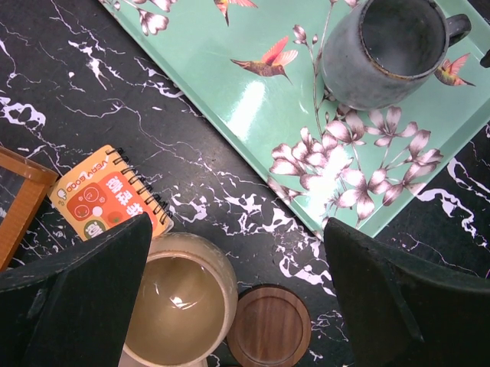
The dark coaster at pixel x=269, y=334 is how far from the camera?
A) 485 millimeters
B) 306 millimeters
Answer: B
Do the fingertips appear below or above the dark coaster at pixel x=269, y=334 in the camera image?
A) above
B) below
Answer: A
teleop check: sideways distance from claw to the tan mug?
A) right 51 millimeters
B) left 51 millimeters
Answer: B
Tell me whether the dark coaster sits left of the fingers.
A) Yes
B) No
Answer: B
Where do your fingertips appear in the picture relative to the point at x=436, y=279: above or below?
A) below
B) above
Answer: B
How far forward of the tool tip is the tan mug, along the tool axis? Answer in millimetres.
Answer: 12 millimeters
